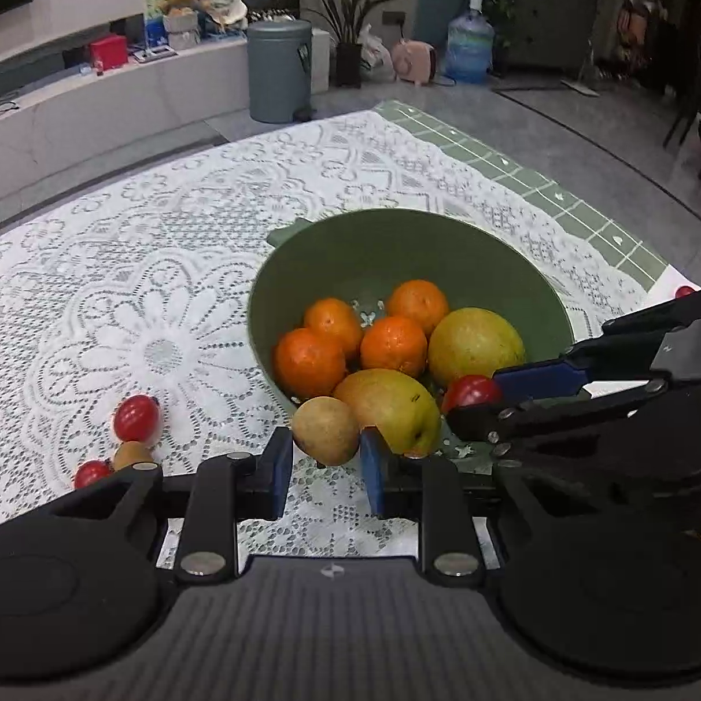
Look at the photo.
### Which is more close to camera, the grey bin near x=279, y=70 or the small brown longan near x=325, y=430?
It's the small brown longan.

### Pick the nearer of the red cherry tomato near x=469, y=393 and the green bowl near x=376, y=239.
That's the red cherry tomato.

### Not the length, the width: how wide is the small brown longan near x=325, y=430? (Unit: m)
0.027 metres or so.

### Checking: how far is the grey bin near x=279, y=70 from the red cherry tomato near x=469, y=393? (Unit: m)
Around 1.574 metres, point to point.

